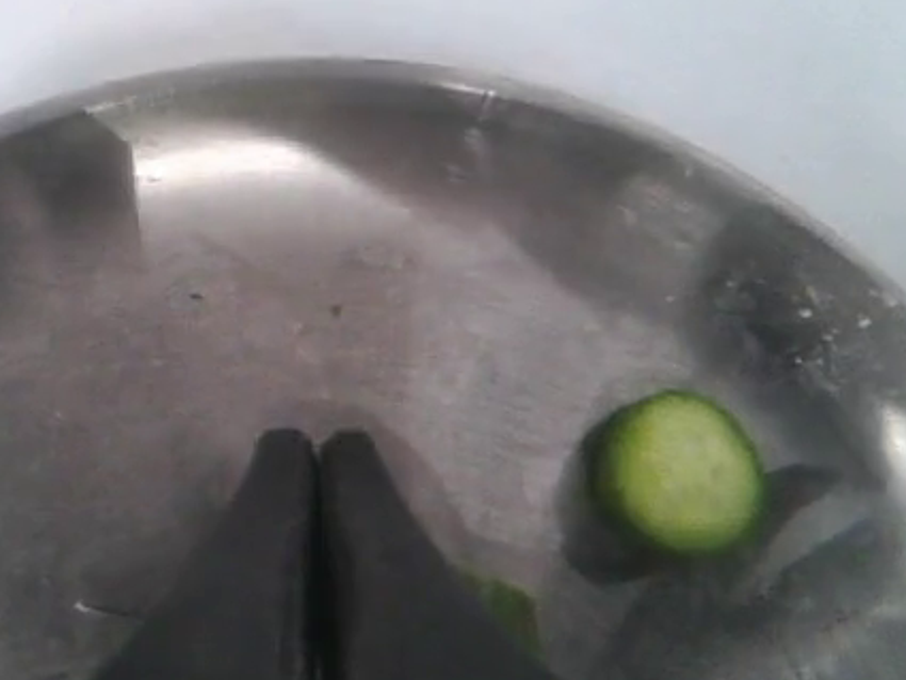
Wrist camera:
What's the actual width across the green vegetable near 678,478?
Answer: 27 millimeters.
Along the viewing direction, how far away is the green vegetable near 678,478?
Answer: 165 millimeters.
